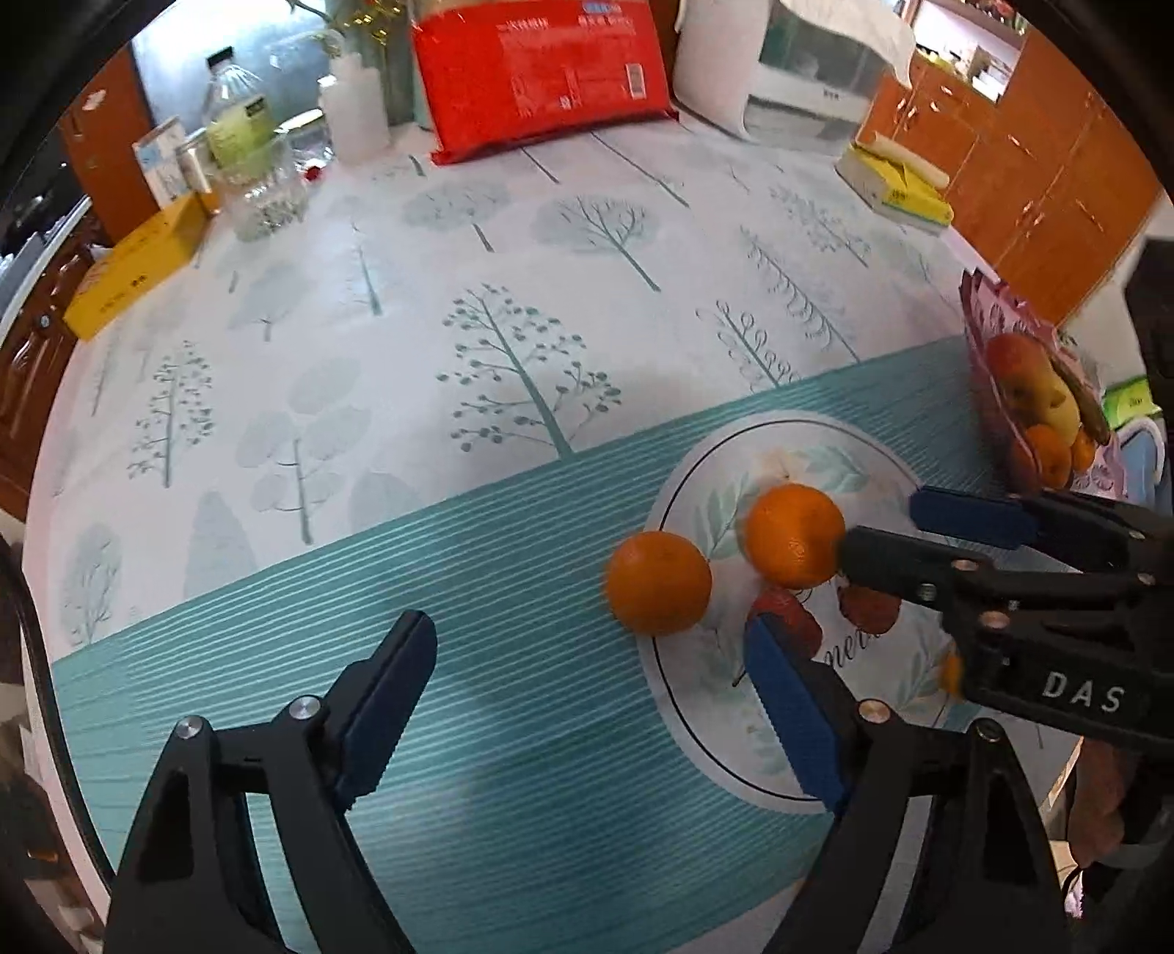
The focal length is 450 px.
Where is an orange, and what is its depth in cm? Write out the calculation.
Location: (659, 582)
Edges: (603, 577), (711, 591)
Apparent span = √((711 − 603)² + (591 − 577)²) = 109 px
Real span ≈ 3.9 cm
Depth = focal length × real span ÷ apparent span = 450 × 3.9 ÷ 109 = 16.1 cm
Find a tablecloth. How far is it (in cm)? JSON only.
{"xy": [514, 734], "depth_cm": 15.5}
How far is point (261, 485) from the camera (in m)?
0.18
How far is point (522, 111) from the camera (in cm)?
28.7
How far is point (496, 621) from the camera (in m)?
0.17
